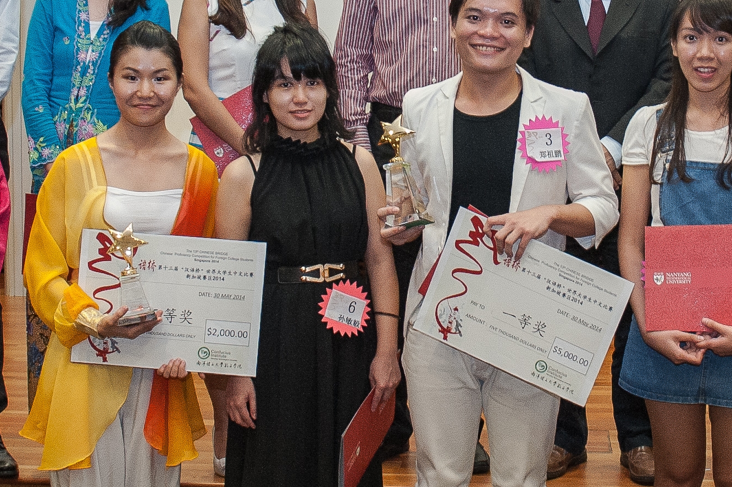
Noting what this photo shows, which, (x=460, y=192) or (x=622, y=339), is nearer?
(x=460, y=192)

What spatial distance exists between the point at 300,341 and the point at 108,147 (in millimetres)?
604

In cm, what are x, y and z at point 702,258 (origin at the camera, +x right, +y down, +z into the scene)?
(70, 3, 218)

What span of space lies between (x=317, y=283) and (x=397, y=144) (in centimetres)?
36

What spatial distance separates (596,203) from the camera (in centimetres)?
237

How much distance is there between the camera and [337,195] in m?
2.40

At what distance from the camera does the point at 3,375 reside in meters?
3.91

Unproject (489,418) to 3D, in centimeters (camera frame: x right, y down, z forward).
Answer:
(28, 40, 242)

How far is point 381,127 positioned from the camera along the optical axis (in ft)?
10.4

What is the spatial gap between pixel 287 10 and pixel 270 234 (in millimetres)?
987

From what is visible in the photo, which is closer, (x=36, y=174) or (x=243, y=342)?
(x=243, y=342)

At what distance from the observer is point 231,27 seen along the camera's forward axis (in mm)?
3090

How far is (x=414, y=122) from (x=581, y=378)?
68 centimetres

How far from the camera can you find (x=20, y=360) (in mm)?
4416

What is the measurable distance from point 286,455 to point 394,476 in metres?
0.73

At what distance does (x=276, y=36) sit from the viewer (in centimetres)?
239

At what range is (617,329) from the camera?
3083mm

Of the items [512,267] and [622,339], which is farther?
[622,339]

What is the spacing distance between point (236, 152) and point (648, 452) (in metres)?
1.45

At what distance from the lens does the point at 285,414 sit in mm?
2394

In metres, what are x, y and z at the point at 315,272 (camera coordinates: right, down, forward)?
(-0.11, 0.06, 2.38)
